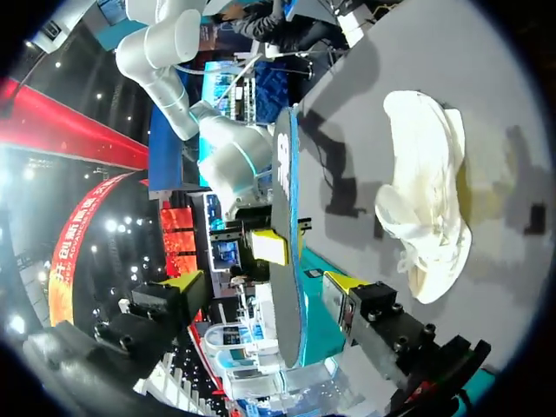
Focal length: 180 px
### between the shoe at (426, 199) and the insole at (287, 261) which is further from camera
It would be the shoe.

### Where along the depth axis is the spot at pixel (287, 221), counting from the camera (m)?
Depth: 0.13 m.

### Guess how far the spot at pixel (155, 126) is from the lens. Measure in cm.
Looks like 193 cm.

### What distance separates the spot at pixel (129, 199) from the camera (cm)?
Somewhere near 476 cm.

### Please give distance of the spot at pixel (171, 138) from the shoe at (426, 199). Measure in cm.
My estimate is 255 cm.

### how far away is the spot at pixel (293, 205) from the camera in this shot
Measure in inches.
Maybe 5 in.

